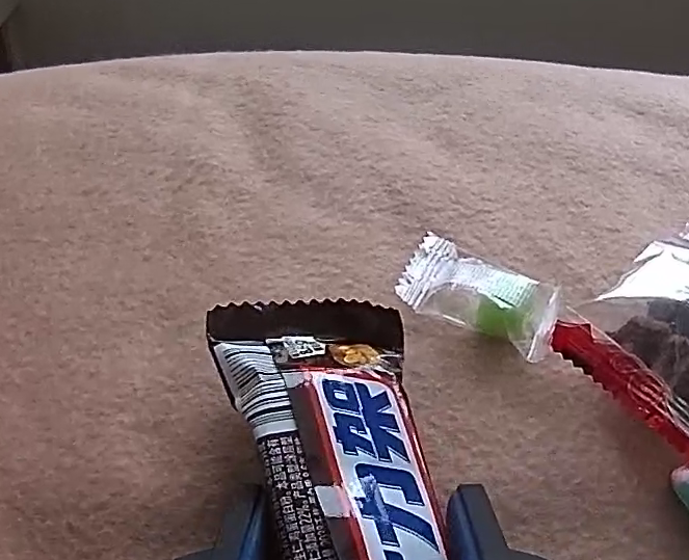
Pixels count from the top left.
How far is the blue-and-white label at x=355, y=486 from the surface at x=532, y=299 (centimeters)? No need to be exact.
7 cm
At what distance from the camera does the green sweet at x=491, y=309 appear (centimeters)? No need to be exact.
14 cm
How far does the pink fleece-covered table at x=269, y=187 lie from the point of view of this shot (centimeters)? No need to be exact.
18 cm
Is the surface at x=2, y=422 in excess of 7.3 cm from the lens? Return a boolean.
true
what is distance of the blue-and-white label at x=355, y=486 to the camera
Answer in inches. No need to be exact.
4 in
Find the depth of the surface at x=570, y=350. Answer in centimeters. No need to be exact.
14 cm
